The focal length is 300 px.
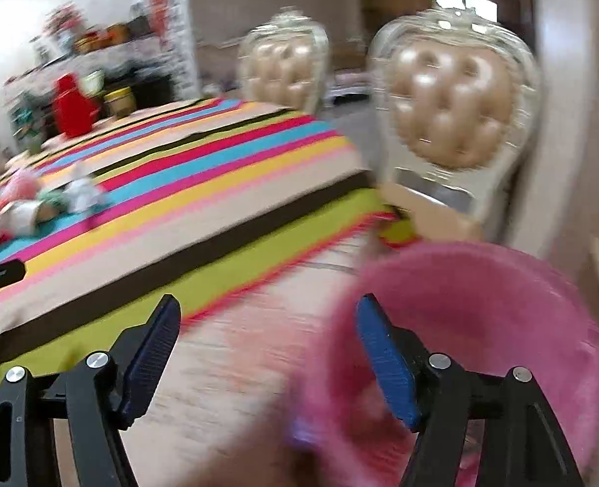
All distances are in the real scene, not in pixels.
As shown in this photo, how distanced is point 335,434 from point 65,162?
81.6cm

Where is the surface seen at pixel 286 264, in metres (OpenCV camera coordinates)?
(-0.012, 0.018, 0.268)

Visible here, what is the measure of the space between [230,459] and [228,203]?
0.933 feet

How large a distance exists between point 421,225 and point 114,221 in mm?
720

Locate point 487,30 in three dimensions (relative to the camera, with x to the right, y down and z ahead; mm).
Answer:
(554, -575, 578)

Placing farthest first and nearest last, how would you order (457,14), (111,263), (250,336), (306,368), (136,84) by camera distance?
1. (136,84)
2. (457,14)
3. (111,263)
4. (250,336)
5. (306,368)

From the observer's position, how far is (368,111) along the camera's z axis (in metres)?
3.589

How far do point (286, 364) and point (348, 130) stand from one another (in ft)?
10.196

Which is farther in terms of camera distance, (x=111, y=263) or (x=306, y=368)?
(x=111, y=263)

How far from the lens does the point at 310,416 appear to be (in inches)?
5.79

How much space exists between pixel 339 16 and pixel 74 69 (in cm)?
441.1

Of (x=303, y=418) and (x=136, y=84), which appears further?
(x=136, y=84)

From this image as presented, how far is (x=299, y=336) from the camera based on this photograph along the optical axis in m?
0.208

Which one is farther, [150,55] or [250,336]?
[150,55]

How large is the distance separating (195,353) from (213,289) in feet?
0.206

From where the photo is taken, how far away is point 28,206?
0.311 metres

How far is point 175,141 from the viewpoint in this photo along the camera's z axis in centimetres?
59.9

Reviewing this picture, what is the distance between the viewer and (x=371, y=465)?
4.72 inches

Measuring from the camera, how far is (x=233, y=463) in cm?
13.5

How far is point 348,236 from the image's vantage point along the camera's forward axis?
297 millimetres

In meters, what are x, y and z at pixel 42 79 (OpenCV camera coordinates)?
(-2.093, -1.340, 1.558)

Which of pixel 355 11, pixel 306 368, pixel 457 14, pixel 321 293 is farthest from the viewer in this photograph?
pixel 355 11

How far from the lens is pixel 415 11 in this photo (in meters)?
3.722
